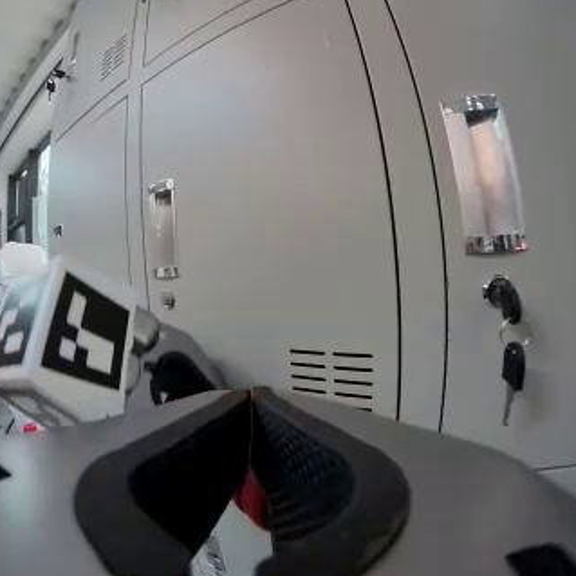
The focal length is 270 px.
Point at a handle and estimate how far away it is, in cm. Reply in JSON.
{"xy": [161, 194], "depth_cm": 28.5}
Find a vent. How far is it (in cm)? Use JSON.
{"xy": [345, 376], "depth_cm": 19.2}
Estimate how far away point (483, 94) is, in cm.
13.7
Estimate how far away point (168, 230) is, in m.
0.280
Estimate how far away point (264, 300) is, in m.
0.225
